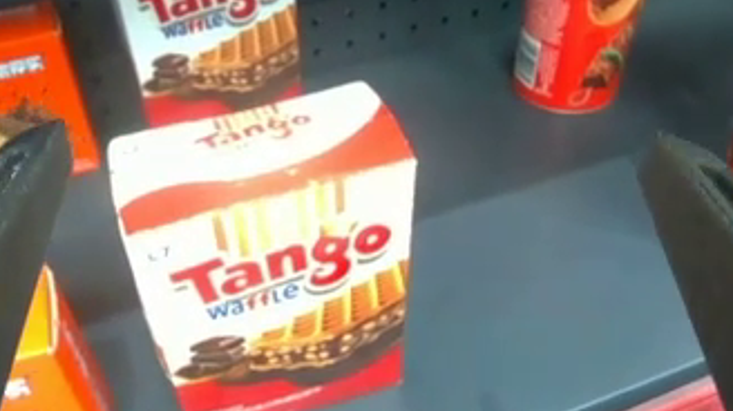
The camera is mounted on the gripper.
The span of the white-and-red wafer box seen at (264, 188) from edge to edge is 98 millimeters.
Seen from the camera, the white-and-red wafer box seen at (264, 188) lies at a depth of 234 millimeters.
